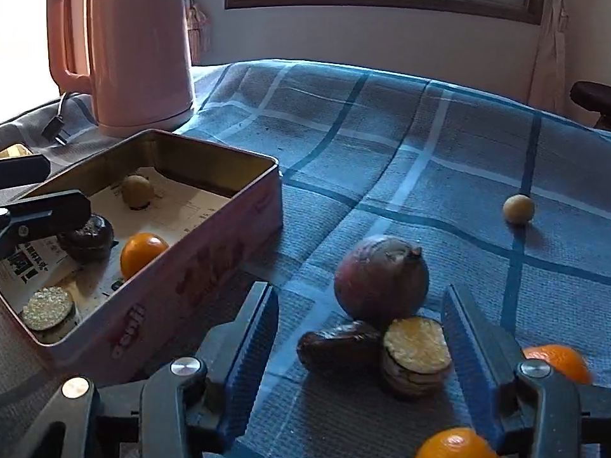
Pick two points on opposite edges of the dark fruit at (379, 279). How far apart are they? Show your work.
Actual span ≈ 4.8 cm
Edges: (339, 265), (425, 296)
Span in the image = sqrt((425 - 339)^2 + (296 - 265)^2) = 91 px
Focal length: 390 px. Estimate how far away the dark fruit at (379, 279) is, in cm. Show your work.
Depth = focal length * actual span / span in the image = 390 * 4.8 / 91 = 20.6 cm
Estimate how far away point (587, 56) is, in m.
2.084
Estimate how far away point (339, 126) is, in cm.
42.0
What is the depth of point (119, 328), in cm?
14.8
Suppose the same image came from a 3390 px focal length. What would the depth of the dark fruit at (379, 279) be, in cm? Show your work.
Depth = focal length * actual span / span in the image = 3390 * 4.8 / 91 = 178.8 cm
